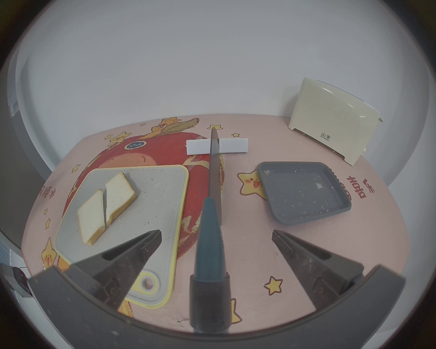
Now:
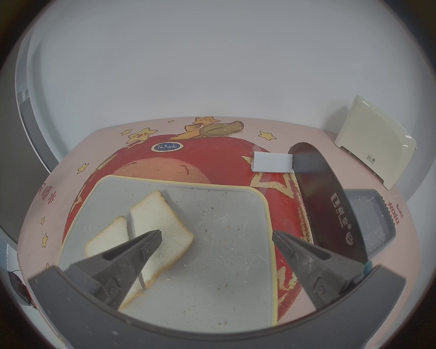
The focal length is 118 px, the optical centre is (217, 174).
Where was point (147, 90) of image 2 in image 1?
[122, 101]
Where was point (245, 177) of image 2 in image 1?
[181, 159]
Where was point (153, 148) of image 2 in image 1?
[126, 147]
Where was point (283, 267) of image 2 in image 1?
[190, 216]
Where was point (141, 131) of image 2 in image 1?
[119, 135]
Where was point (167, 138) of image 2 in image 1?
[137, 139]
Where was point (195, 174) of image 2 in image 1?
[148, 161]
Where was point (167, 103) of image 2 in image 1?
[139, 110]
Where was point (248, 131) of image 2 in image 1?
[200, 125]
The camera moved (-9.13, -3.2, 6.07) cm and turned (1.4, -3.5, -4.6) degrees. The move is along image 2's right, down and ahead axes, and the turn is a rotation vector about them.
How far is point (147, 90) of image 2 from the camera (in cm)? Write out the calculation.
Same point in image 1: (122, 101)
Lens distortion: too large to triangulate
Depth: about 27.4 cm
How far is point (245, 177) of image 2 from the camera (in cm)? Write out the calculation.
Same point in image 1: (181, 159)
Lens distortion: small
With the camera's turn undone = (181, 159) rotated by (-1.4, 3.5, 4.6) degrees = (190, 160)
Parallax in x = 190 - 245 = -55 px
Pixels from centre = 190 - 217 = -27 px
Depth = (focal length * move right - pixels from centre * move ahead) / parallax = (118 * (-9.13) - (-27) * 6.07) / (-55) = (-1077.34 - (-163.89)) / (-55) = -913.45 / (-55) = 16.6 cm
